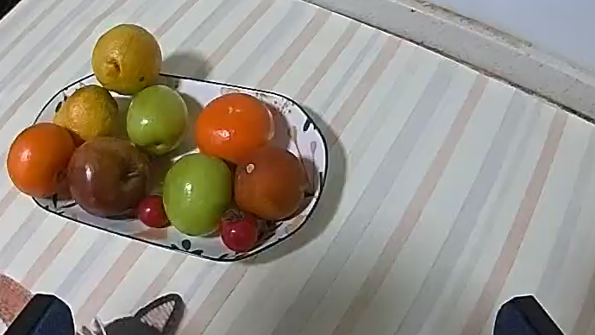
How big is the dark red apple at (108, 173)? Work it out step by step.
Actual span ≈ 6.3 cm
Opposite edges: (108, 136), (108, 217)
Apparent span = 217 - 136 = 81 px
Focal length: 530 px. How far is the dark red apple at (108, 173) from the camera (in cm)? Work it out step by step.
Distance from the camera = focal length * actual span / apparent span = 530 * 6.3 / 81 = 41.2 cm
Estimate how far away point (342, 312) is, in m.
0.385
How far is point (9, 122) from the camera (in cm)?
51.3
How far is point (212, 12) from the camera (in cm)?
56.9
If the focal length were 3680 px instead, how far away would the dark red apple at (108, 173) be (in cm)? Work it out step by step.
Distance from the camera = focal length * actual span / apparent span = 3680 * 6.3 / 81 = 286.2 cm
